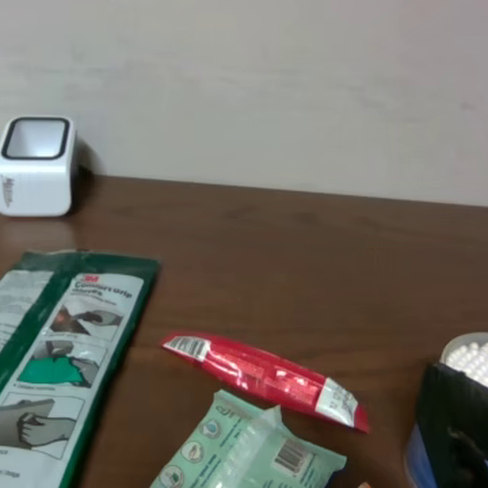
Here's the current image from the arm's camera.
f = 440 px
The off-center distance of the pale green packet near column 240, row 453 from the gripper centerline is 27 mm to the right.
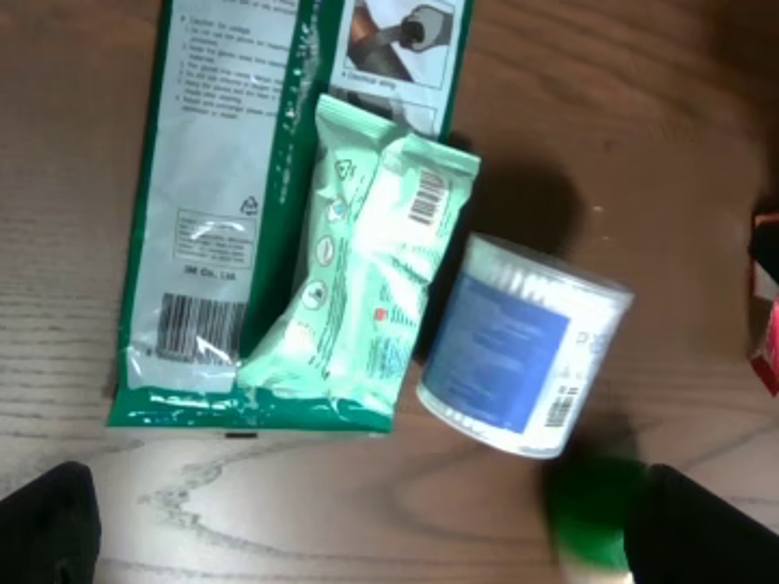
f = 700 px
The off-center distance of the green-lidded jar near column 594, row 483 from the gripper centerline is 139 mm to the right.
